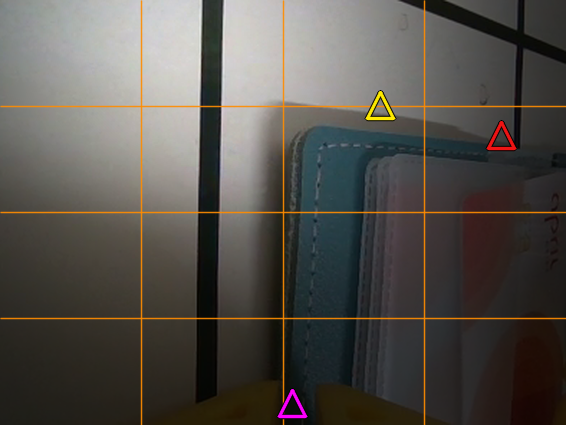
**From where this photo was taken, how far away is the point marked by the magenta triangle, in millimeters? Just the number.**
95

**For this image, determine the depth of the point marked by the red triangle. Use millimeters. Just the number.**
148

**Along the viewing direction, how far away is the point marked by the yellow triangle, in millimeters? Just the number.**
114

